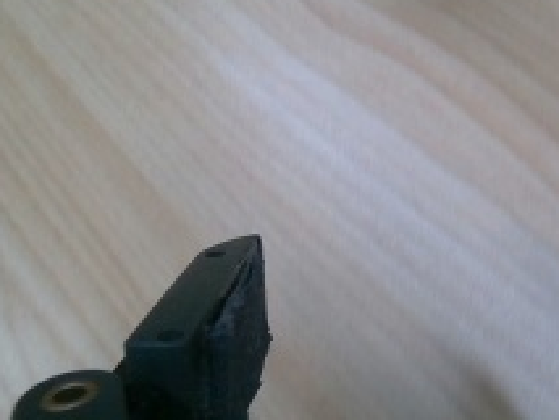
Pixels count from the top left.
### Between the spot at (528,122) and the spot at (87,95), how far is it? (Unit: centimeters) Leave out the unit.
12.0

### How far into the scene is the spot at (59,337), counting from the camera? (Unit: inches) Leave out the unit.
5.3

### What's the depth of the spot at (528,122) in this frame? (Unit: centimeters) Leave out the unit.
15.2

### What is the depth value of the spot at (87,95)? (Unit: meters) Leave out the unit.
0.164

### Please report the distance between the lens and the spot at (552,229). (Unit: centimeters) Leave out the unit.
13.6

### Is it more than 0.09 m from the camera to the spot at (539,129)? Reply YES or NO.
YES

